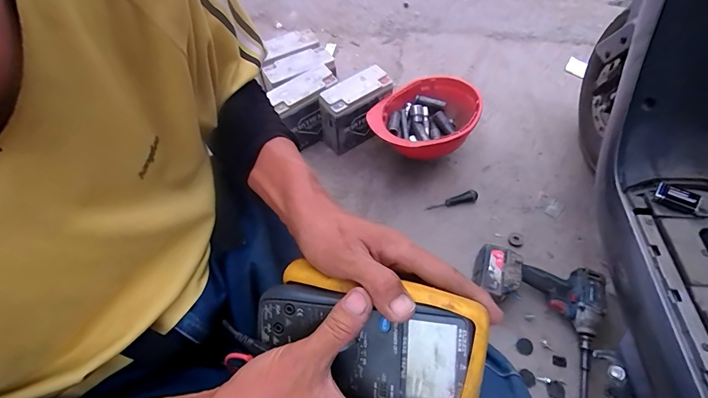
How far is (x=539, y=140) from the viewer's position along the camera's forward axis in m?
0.946

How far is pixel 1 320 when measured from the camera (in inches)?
8.97

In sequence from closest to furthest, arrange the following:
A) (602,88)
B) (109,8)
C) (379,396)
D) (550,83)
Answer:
(109,8) → (379,396) → (602,88) → (550,83)

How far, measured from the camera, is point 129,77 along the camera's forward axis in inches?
10.20

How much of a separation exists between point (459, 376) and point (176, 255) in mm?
265

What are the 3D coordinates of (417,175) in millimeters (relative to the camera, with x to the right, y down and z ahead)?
(163, -60, 952)

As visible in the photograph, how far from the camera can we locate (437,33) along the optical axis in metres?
1.151

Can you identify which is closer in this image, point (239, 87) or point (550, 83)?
point (239, 87)

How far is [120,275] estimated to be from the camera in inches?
11.62

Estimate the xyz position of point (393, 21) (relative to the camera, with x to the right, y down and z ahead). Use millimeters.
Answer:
(131, -581, 1206)

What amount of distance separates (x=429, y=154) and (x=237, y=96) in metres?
0.488

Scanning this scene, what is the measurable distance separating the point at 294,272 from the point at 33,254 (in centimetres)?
17.0

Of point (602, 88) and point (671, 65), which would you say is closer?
point (671, 65)

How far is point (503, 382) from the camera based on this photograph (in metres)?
0.349

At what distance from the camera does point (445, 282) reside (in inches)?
11.04

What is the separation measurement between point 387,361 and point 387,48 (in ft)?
3.519

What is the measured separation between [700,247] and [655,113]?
0.179 metres

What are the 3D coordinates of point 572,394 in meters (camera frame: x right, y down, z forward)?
(0.385, 0.345, 0.648)

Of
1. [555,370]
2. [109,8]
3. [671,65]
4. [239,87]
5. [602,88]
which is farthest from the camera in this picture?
[602,88]

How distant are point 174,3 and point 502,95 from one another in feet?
3.081

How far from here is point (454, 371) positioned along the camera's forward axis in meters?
0.257

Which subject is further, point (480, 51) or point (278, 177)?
point (480, 51)

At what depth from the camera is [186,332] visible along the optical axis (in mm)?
351
